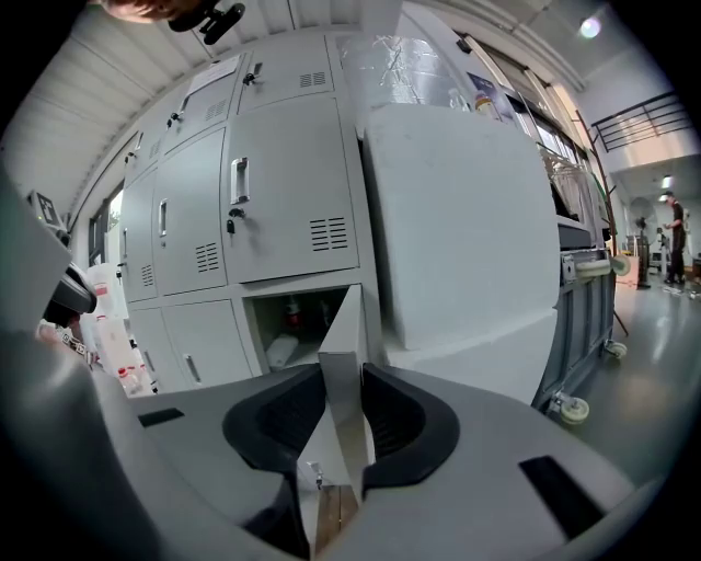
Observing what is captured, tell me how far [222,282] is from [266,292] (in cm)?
11.7

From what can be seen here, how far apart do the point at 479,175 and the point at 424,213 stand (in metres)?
0.157

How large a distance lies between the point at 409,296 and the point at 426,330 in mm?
76

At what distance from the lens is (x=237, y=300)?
0.329m

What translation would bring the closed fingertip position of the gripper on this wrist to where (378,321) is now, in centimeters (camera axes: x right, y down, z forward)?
(6.8, 2.8, 22.3)

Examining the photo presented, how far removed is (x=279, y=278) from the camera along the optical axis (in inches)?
12.56

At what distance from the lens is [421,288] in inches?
11.17

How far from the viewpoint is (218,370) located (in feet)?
1.131

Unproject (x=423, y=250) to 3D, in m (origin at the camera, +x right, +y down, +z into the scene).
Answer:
(0.131, -0.055, 0.273)

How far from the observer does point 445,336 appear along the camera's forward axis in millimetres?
286

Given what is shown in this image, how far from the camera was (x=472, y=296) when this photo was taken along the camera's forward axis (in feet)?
0.918

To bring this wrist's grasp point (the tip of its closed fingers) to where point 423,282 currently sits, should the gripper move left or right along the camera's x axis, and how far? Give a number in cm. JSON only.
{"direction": "right", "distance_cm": 14.1}

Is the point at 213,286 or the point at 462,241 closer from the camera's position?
the point at 462,241

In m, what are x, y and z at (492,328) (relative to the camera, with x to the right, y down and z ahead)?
(0.302, 0.097, 0.277)

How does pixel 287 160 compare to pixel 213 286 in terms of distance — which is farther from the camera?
pixel 213 286

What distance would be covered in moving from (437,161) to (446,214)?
0.103 m

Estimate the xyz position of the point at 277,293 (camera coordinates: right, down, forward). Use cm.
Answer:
(-14.5, 2.3, 32.4)

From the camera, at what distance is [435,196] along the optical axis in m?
0.257

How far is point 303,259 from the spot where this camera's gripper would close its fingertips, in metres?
0.240

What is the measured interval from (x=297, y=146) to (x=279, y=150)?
0.039 metres

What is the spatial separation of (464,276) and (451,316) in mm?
79

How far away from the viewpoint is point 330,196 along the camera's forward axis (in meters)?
0.300

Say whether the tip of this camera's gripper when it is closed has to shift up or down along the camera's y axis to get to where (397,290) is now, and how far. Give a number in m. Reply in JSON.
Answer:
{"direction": "up", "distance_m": 0.037}

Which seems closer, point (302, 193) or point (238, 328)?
point (302, 193)

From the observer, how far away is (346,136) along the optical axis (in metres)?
0.284
